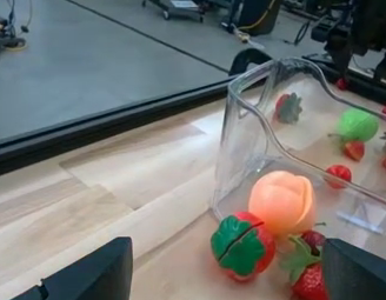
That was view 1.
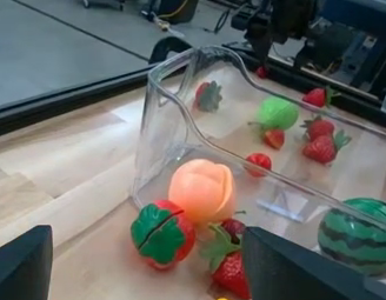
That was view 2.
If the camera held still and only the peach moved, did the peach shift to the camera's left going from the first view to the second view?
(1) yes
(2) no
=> (1)
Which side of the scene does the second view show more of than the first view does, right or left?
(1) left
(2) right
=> (2)
